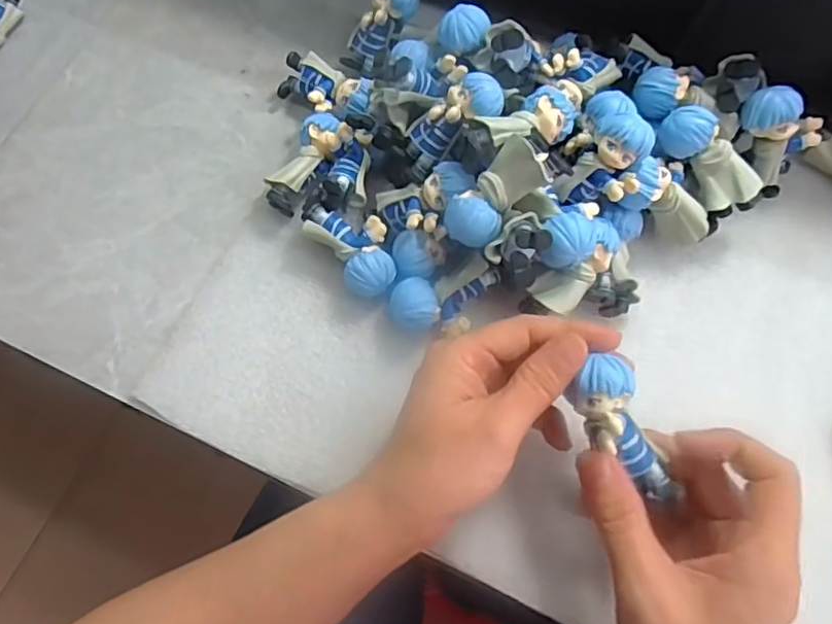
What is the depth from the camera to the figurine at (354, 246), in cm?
33.7
